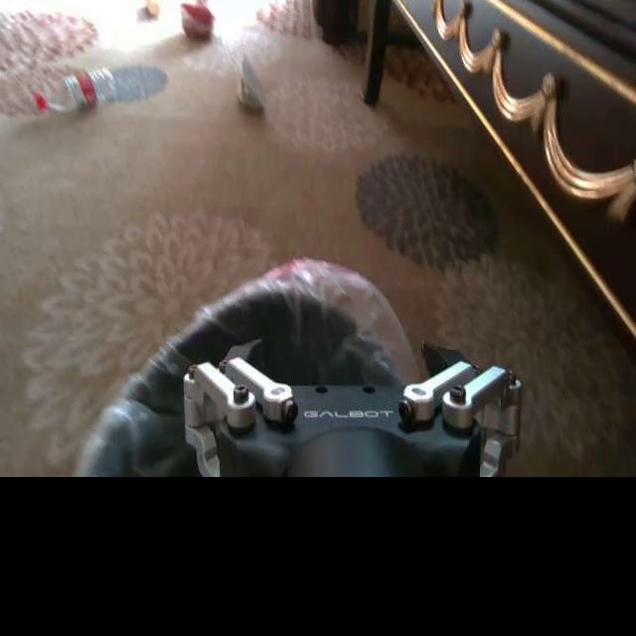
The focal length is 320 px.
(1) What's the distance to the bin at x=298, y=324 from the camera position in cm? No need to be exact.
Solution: That's 28 centimeters.
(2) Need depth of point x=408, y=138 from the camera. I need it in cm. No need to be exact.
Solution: Roughly 100 centimeters.
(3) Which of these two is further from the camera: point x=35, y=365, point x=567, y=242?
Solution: The farther one is point x=35, y=365.
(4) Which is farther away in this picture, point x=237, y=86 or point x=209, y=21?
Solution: Point x=209, y=21 is further away.
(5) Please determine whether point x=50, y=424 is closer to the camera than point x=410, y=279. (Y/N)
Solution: Y
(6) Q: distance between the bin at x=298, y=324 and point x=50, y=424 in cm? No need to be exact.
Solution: roughly 43 centimeters
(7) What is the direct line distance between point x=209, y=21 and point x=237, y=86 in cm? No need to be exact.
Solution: Roughly 48 centimeters.
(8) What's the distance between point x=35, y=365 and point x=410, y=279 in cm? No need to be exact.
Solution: Looks like 66 centimeters.
